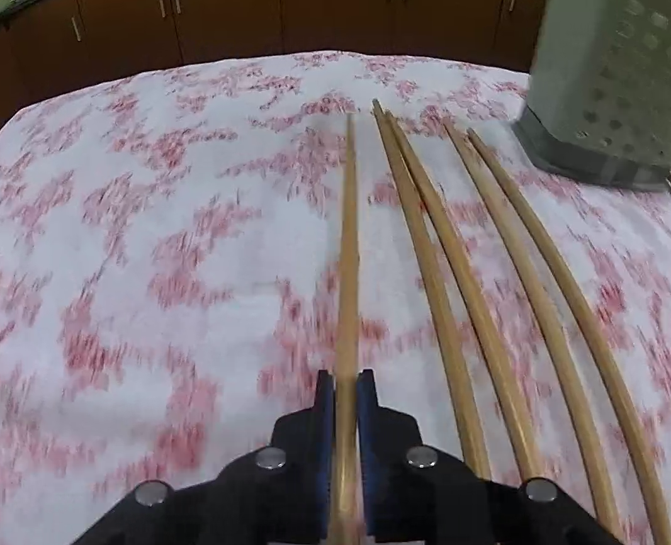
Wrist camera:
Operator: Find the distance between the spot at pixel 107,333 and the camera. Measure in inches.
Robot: The spot at pixel 107,333 sits about 5.6 in away.
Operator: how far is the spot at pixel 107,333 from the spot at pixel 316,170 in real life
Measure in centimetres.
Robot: It's about 13.3 cm.
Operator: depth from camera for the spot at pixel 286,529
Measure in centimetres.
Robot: The camera is 6.6 cm from the spot at pixel 286,529.
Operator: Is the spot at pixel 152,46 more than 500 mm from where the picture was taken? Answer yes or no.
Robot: Yes
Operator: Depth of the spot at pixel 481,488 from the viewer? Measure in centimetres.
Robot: About 6.6 cm from the camera.
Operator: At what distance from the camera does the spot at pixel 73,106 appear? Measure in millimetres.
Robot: Roughly 285 mm from the viewpoint.
